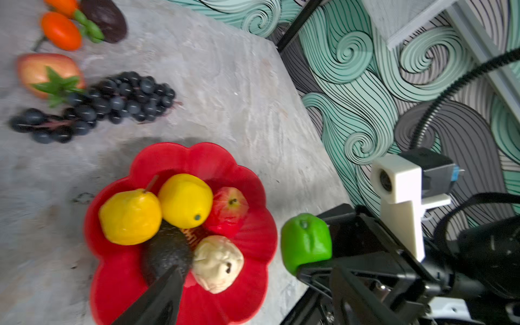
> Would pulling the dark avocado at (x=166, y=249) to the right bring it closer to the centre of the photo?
yes
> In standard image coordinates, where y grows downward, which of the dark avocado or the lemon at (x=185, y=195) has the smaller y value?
the lemon
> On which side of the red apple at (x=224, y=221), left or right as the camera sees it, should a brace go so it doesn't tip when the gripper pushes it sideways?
left
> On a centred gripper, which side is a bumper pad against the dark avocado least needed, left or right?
right
